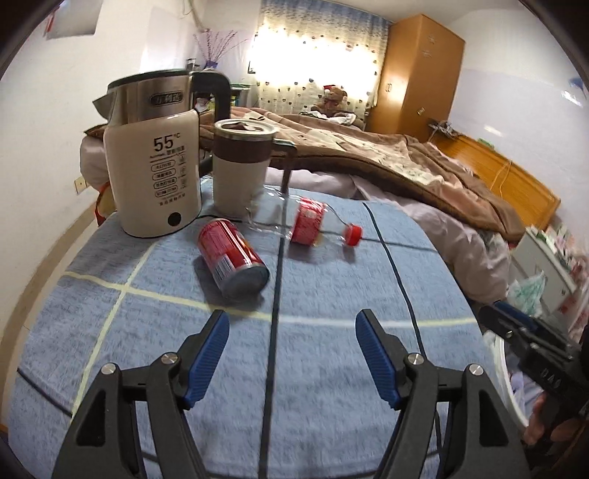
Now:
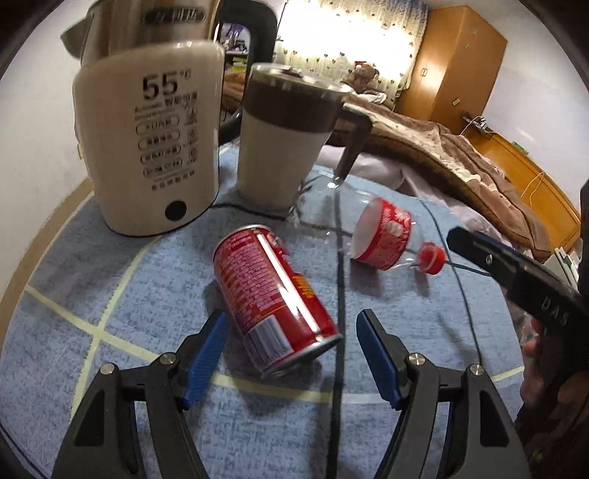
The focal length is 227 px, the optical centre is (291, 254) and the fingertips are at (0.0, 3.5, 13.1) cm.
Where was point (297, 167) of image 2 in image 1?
[248, 186]
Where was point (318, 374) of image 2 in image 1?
[262, 303]
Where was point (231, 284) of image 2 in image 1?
[207, 248]
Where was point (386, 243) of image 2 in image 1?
[305, 224]
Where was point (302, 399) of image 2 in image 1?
[250, 316]
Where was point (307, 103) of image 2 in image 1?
[251, 144]
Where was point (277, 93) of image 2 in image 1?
[231, 142]
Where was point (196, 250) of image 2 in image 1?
[188, 241]
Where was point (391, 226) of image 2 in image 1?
[308, 212]
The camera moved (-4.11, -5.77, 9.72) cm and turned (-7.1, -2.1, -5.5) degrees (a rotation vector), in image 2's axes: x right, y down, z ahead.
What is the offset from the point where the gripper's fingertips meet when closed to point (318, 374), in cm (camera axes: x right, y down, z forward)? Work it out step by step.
Same point in image 1: (262, 303)
Lens distortion: too large to triangulate
Depth by eye ≈ 12.9 cm
Right of the camera ≈ 1.7 cm
Down from the camera ≈ 7.6 cm
Offset = (right, down, depth) − fingertips = (1.7, 7.6, 12.9) − (0.0, 3.5, 13.1) = (1.7, 4.1, -0.2) cm
Between the fingers? no
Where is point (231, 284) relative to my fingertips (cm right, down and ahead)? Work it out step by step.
Same point in image 1: (207, 248)
Lens distortion: small
With the camera's turn undone = (207, 248) rotated by (7.1, 2.1, 5.5) degrees = (218, 212)
Shift in y = 212 − 284 = -72 px
Pixels from centre = 212 − 254 = -42 px
Depth = (focal length × move down − pixels from centre × move ahead) ÷ shift = (227 × (-5.77) − (-42) × 9.72) ÷ (-72) = (-1309.79 − (-408.24)) ÷ (-72) = -901.55 ÷ (-72) = 12.5 cm
Right of the camera = (x − centre x) × depth ÷ focal length = (231 − 291) × 12.5 ÷ 227 = -3.3 cm
Down from the camera = (y − centre y) × depth ÷ focal length = (284 − 254) × 12.5 ÷ 227 = 1.7 cm
Offset = (right, down, depth) − fingertips = (-3.3, 1.7, 12.5) − (0.0, 3.5, 13.1) = (-3.3, -1.8, -0.6) cm
Between the fingers? maybe
